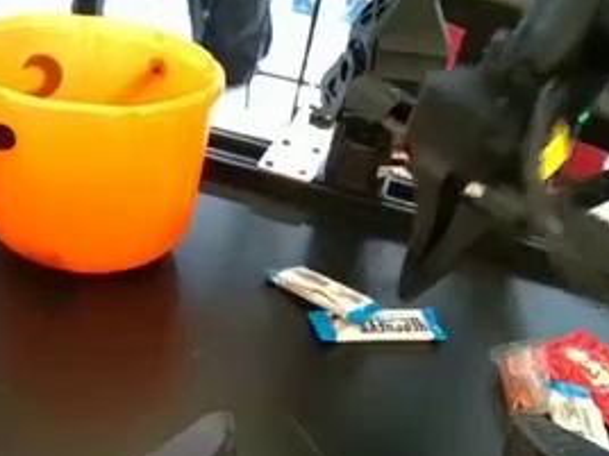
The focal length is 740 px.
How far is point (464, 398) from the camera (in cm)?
47.7
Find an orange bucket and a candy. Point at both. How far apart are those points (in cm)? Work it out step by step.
Orange bucket: pixel (78, 76), depth ≈ 55.7 cm
Candy: pixel (305, 282), depth ≈ 53.8 cm
Difference across the image ≈ 23.3 cm
Depth difference = 55.7 - 53.8 = 1.9 cm
Total distance = √(difference across the image² + depth difference²) = √(23.3² + 1.9²) = 23.4 cm
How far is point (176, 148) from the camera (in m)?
0.461
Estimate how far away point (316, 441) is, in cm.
42.5
